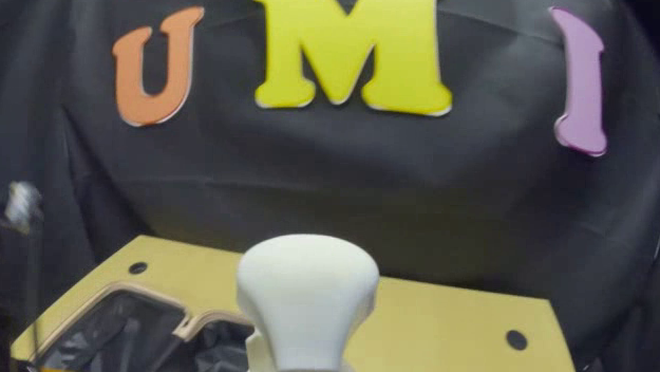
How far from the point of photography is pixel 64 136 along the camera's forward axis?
2.024 ft

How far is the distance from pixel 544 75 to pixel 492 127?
6.73 inches

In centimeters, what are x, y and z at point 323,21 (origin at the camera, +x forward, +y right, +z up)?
(56.6, -0.2, 34.2)

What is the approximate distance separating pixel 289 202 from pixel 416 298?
318mm

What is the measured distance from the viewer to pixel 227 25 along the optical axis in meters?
0.584

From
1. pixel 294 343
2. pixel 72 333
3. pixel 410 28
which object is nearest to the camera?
pixel 294 343

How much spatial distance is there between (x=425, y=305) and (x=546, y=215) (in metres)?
0.333

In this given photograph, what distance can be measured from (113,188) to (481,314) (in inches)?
31.79

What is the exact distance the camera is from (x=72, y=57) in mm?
572

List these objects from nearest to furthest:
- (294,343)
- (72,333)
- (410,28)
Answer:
(294,343)
(72,333)
(410,28)

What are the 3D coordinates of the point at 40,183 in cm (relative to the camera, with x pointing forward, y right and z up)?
(62.8, -67.8, 6.8)

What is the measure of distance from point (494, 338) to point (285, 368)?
55.1 cm

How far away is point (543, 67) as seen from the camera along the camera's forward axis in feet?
1.741

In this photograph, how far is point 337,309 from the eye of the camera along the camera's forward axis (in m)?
0.069

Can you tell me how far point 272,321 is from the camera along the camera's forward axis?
0.218 ft

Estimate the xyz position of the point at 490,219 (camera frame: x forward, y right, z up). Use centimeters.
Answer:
(63.6, 31.6, -5.5)

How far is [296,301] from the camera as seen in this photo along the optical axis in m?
0.070

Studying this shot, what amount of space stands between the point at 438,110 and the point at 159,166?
54.6 centimetres

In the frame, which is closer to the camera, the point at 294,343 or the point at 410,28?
the point at 294,343

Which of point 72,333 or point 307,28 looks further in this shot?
point 307,28

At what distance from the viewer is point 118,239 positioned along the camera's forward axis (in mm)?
704

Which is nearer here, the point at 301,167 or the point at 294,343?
the point at 294,343

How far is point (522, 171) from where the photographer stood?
597mm
